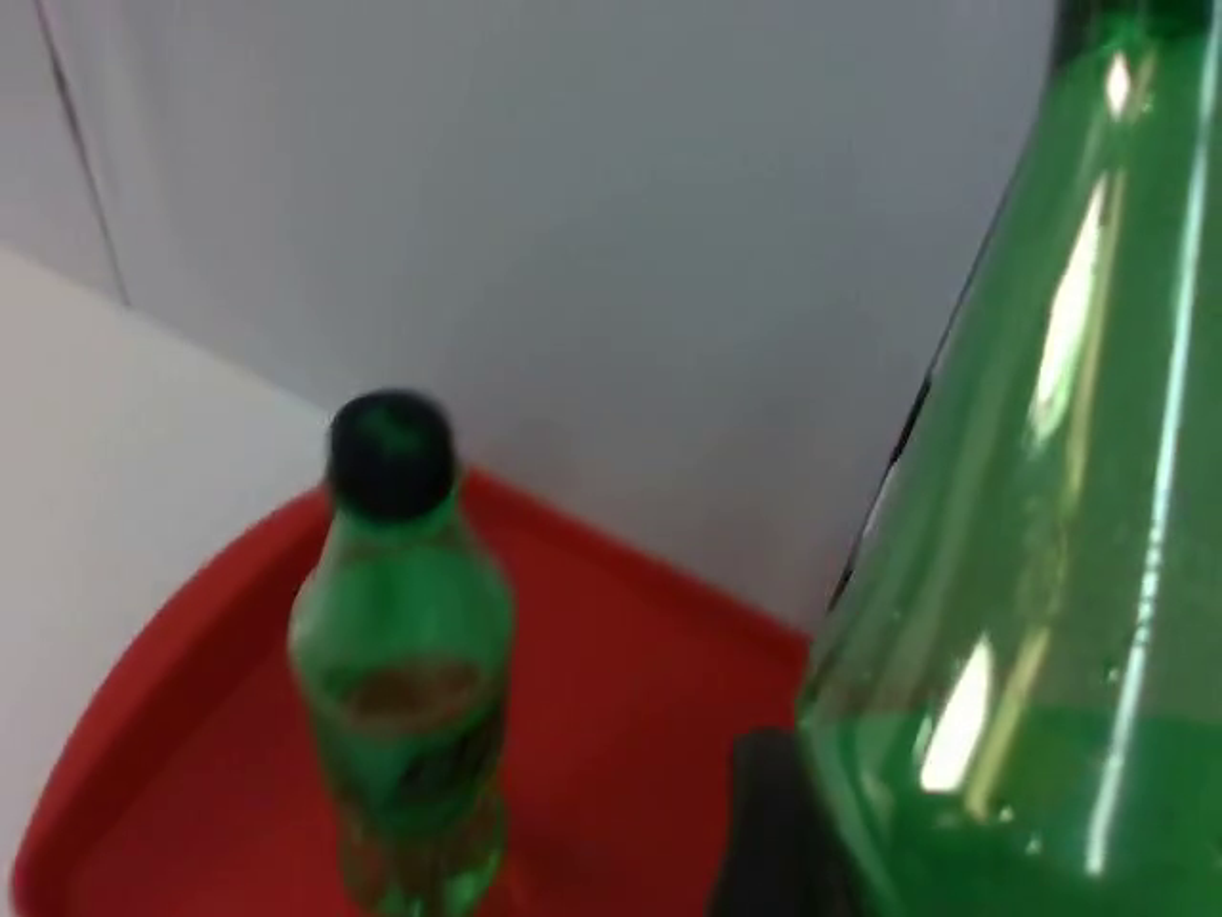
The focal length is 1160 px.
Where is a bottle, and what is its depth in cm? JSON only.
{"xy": [401, 631], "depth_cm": 30.4}
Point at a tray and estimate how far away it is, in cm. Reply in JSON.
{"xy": [184, 803], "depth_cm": 45.6}
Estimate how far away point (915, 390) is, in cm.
38.7
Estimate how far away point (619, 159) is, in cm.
38.5
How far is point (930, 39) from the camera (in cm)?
30.6
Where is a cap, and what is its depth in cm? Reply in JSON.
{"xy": [392, 467], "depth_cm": 26.3}
